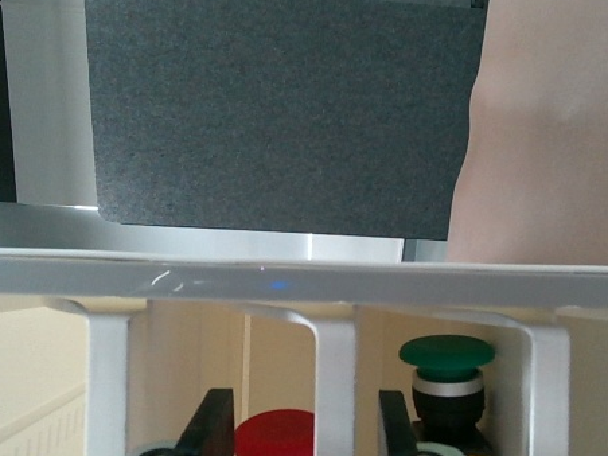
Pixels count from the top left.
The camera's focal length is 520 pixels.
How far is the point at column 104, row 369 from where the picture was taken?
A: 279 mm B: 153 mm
B

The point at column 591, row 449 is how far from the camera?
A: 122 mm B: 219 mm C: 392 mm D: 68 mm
B

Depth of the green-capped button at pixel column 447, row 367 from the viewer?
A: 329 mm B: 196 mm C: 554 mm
B

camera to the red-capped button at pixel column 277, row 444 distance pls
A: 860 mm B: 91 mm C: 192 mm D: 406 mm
C

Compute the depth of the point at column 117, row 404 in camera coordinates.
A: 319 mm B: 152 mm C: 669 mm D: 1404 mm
B

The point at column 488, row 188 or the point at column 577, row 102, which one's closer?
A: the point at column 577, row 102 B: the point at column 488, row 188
A

